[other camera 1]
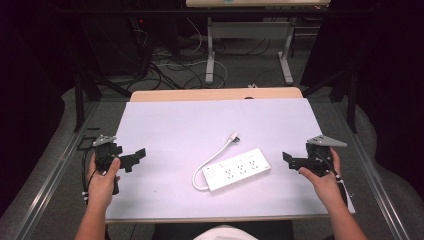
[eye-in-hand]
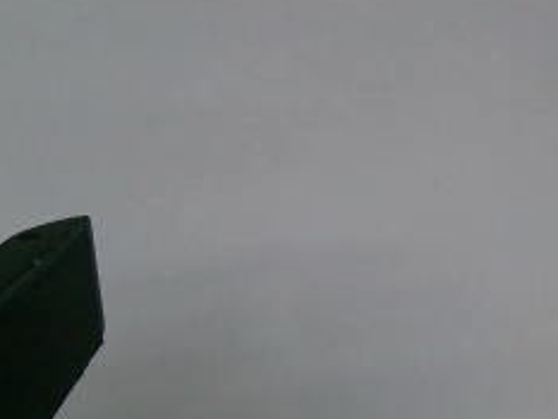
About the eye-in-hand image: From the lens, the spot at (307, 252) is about 212 mm away.
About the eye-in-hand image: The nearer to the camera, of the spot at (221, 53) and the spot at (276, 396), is the spot at (276, 396).
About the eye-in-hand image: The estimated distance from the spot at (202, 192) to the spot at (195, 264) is 34 mm.
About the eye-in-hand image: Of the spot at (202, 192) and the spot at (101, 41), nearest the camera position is the spot at (202, 192).
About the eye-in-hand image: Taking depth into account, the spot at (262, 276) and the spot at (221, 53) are 128 mm apart.
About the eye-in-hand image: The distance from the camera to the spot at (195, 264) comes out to 198 mm.
